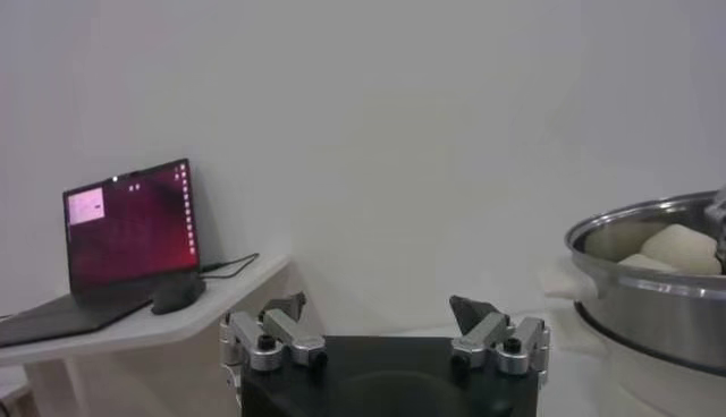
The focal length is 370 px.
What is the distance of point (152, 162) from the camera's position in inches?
33.05

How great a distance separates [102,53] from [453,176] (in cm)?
82.2

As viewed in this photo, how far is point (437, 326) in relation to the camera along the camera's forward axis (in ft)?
2.421

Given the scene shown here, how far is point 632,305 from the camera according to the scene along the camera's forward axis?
0.303 meters

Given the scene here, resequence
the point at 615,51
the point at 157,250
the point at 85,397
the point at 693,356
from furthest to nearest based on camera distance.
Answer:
1. the point at 85,397
2. the point at 157,250
3. the point at 615,51
4. the point at 693,356

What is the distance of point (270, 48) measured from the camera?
0.747 metres

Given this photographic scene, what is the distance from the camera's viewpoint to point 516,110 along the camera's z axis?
660 millimetres

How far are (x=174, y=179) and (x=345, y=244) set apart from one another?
39.1cm

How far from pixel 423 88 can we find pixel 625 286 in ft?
1.621

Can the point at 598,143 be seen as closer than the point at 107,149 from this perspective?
Yes

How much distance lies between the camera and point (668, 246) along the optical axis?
413 millimetres

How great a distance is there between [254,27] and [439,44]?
0.372 meters

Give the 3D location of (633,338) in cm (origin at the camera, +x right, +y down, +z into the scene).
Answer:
(22.7, 10.8, 31.2)

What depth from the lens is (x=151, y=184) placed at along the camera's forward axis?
804 mm

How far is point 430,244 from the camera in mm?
728

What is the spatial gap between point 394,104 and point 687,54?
0.475 meters

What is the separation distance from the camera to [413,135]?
70.7cm

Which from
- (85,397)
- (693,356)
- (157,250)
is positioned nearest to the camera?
(693,356)

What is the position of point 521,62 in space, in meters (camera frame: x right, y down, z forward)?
(0.274, -0.257, 0.648)

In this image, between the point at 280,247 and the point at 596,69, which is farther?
the point at 280,247

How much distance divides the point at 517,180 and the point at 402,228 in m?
0.231

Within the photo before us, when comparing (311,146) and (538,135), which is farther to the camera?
(311,146)

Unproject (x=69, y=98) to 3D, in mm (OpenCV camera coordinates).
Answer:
(-693, -263, 867)
